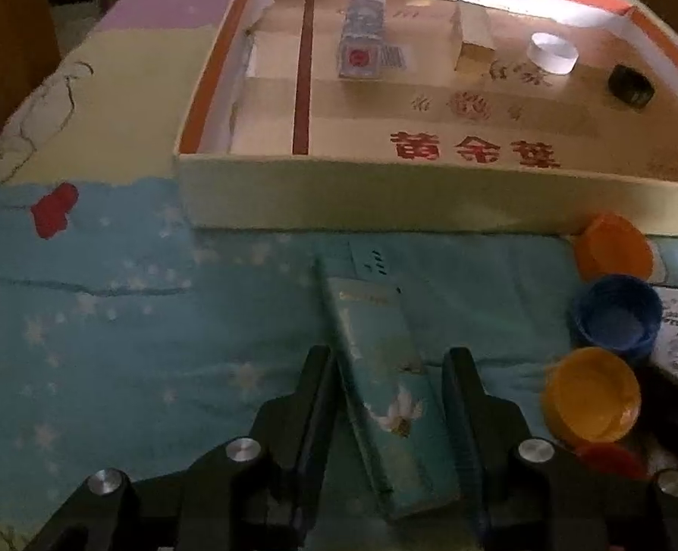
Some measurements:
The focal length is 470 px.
### Calculate the distance from the spot at (433, 414) to the spot at (582, 246). Use centimeters.
8.6 cm.

### how much farther is the spot at (477, 201) compared to the spot at (433, 414)
Use centimeters.
2.9 cm.

### How far is it from the spot at (597, 442) over to the spot at (294, 162), in centimeters?
11.7 cm.

